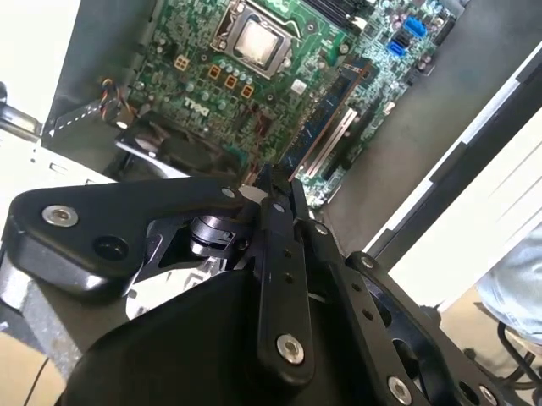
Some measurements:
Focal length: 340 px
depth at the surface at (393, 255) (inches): 10
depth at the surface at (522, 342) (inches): 42
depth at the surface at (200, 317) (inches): 3
